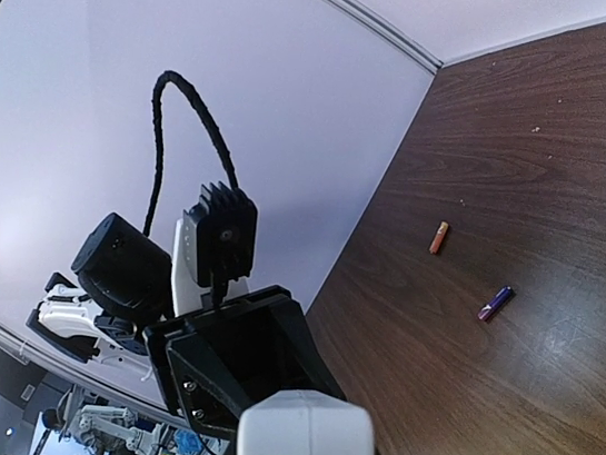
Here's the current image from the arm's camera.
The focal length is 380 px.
Which is the far one, the surface at 433,190 or the batteries at 496,304? Answer: That's the surface at 433,190.
Which is the far one, the surface at 605,174 or the surface at 389,256? Answer: That's the surface at 389,256.
Which is the far one, the surface at 188,80 or the surface at 161,267? Answer: That's the surface at 188,80.
Which is the far one, the surface at 475,129 or the surface at 559,376? Answer: That's the surface at 475,129.
Between the batteries at 496,304 and the surface at 475,129, how far is it? Answer: ~0.297 m
How much is the distance from the surface at 605,174 to the surface at 433,190? Answer: The distance is about 0.292 m.
From the surface at 188,80, how far is the surface at 161,267? Answer: Best guess: 0.539 m.
